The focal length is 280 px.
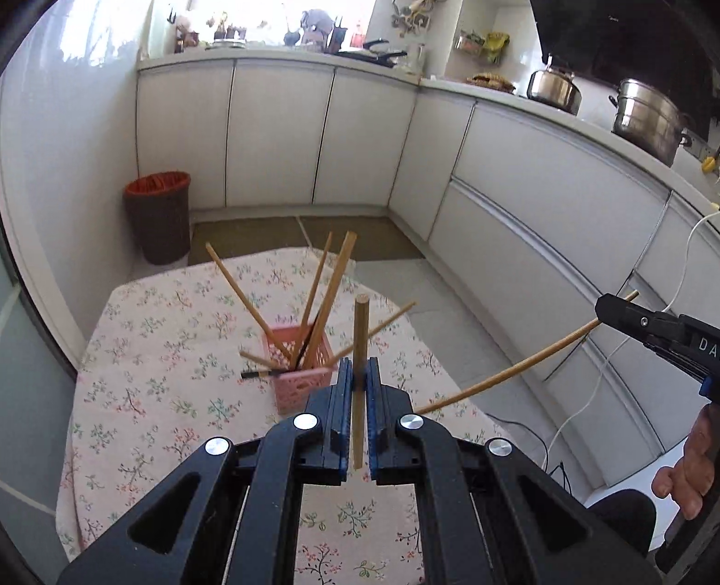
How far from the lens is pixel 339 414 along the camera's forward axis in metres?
0.087

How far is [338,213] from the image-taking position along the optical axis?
1.399m

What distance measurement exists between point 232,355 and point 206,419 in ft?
0.378

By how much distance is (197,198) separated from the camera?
104.2 cm

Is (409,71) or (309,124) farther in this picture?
(409,71)

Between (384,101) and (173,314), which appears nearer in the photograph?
(173,314)

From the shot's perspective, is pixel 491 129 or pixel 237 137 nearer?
pixel 491 129

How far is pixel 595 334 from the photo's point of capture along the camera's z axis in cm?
53.6

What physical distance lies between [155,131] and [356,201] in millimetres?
1012

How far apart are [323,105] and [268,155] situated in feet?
1.021

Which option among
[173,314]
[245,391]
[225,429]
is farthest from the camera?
[173,314]

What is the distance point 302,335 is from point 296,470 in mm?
281

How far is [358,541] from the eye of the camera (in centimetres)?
23.2

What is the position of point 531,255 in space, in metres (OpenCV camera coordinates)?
(0.502, -0.109, 0.719)

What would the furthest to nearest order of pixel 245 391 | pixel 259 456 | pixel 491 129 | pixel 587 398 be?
pixel 491 129 > pixel 587 398 > pixel 245 391 > pixel 259 456

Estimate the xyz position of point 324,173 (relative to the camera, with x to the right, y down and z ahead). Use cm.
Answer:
(-15.9, -54.0, 120.5)

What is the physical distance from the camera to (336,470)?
6.7 centimetres

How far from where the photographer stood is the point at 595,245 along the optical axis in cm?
52.2

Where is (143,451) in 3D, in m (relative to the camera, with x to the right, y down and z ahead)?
(-0.281, 0.203, 0.242)

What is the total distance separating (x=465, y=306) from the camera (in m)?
1.060

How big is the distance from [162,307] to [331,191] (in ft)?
3.343

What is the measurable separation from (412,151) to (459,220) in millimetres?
443

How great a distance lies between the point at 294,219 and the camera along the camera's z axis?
1309 mm
